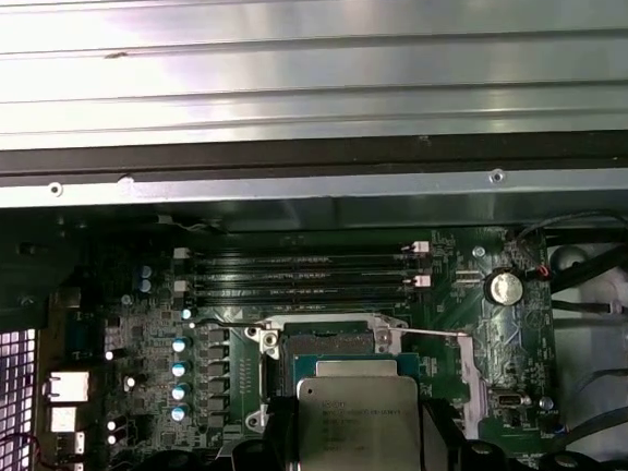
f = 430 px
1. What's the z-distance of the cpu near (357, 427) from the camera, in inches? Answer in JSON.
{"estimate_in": 5.9}
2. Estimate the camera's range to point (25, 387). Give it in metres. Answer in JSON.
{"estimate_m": 0.239}
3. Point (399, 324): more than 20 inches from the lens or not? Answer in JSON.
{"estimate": false}
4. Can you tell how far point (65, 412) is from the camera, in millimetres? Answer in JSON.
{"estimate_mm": 250}
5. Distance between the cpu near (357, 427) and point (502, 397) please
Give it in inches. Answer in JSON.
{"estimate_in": 5.7}
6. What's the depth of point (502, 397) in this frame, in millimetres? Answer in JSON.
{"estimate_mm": 254}
